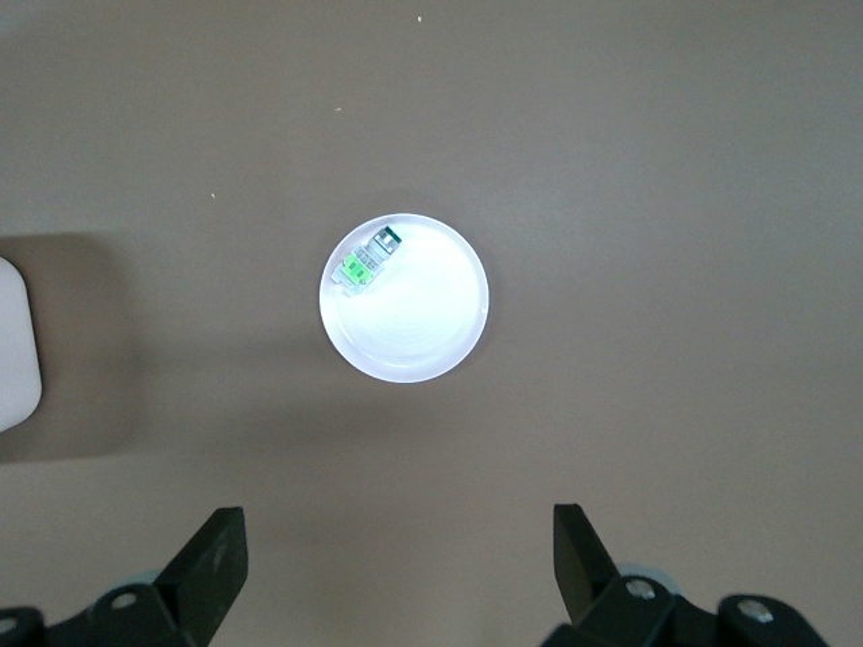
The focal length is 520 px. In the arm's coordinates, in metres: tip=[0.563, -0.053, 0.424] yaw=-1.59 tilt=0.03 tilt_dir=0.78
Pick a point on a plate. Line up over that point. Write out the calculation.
Plate: at (414, 322)
Going straight down, the gripper lands at: (429, 342)
Offset right in the picture ≈ -0.015 m
Offset up in the picture ≈ 0.022 m
Picture right, in the arm's axes = (cos(yaw), sin(yaw)) = (cos(-1.59), sin(-1.59)) = (-0.019, -1.000)
Picture up, in the arm's axes = (-sin(yaw), cos(yaw)) = (1.000, -0.019)
Move = offset right * picture right + offset up * picture up = -0.015 * (-0.019, -1.000) + 0.022 * (1.000, -0.019) = (0.022, 0.015) m
Target = tip + move = (0.563, -0.053) + (0.022, 0.015) = (0.585, -0.038) m
Distance to move = sqrt(0.022^2 + 0.015^2) = 0.027 m
Lined up already (within 0.02 m)? 0.027 >= 0.02, so no
